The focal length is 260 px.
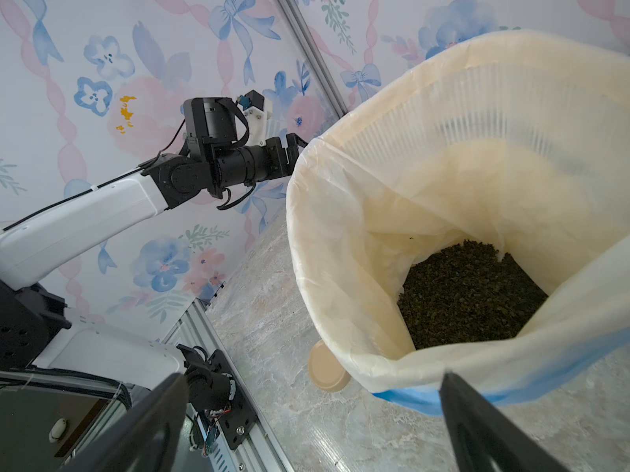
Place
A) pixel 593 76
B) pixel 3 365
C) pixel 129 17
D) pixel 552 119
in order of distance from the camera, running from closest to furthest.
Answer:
1. pixel 593 76
2. pixel 552 119
3. pixel 3 365
4. pixel 129 17

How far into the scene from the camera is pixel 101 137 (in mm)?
542

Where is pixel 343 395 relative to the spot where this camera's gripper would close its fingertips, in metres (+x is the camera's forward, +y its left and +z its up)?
(0.345, -0.046, -0.198)

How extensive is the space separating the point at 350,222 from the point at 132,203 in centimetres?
28.1

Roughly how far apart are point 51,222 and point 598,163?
1.717ft

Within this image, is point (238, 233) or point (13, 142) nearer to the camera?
point (13, 142)

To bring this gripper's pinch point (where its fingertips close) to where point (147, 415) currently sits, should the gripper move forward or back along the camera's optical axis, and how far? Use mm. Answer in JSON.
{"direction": "back", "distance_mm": 21}

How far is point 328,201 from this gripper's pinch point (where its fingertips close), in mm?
228

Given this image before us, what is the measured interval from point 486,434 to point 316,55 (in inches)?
34.77

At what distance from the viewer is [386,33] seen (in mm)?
593

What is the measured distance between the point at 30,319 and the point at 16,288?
3.5cm

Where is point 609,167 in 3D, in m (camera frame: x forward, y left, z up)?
(0.193, -0.217, 0.047)

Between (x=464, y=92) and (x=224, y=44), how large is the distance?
0.590 meters

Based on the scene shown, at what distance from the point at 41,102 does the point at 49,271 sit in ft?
1.181

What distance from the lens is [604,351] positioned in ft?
0.451

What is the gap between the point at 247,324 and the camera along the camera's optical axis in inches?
25.06

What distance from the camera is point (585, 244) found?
24.3 centimetres

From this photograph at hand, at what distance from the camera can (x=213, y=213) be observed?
2.433 feet

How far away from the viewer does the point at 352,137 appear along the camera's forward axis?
11.66 inches

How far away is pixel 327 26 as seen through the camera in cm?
67.7

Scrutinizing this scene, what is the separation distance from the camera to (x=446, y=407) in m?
0.091

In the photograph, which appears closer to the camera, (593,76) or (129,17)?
(593,76)

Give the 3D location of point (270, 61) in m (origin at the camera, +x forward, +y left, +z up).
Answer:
(0.714, 0.119, 0.439)

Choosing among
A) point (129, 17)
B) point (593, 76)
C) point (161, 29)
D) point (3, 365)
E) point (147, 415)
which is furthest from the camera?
point (161, 29)

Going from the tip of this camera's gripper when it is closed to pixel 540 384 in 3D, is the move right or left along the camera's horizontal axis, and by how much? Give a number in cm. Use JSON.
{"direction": "right", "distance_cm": 12.4}

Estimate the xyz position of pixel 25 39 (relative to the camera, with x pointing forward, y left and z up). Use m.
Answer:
(0.442, 0.480, 0.306)
